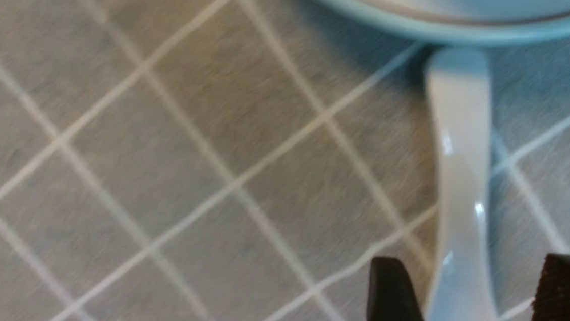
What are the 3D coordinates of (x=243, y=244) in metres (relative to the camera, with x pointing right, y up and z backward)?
(-0.015, -0.030, -0.165)

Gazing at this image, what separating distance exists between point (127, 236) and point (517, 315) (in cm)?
14.3

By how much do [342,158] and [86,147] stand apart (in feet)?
0.29

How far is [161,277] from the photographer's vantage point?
17.1 centimetres

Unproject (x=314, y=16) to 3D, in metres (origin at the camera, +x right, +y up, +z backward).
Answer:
(0.009, 0.045, -0.144)

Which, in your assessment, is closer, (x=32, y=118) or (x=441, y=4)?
(x=441, y=4)

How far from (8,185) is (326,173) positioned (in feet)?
0.37

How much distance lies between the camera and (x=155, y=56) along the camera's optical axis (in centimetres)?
15.2

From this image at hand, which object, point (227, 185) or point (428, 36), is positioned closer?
point (428, 36)

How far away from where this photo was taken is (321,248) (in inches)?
6.37

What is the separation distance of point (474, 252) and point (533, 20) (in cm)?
7.6

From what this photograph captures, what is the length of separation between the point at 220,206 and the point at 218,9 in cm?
6.6

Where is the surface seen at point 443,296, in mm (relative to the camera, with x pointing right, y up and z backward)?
(55, -47, -157)

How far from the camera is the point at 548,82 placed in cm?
14.1

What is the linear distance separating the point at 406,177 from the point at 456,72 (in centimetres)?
3.8

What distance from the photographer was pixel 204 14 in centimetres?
14.7

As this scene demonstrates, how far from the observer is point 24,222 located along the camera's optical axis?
6.74 inches

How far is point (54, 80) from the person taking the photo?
15.7 centimetres

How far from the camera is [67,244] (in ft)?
0.56

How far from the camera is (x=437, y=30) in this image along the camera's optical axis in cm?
12.3
